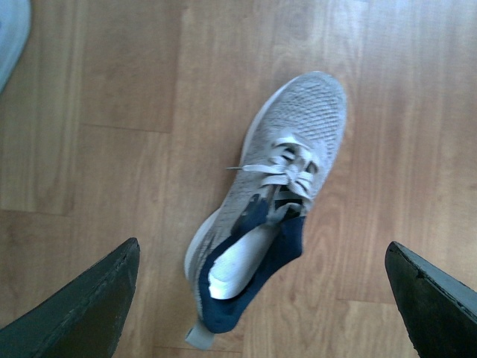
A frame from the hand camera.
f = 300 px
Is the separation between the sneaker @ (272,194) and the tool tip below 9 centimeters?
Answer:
No
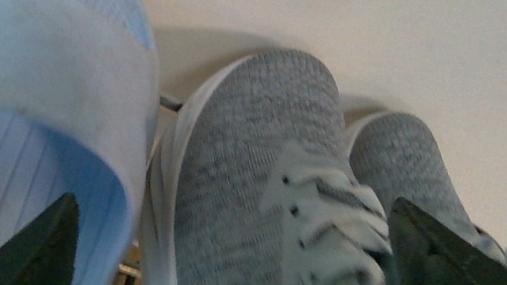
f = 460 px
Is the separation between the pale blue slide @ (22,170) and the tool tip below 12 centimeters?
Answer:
Yes
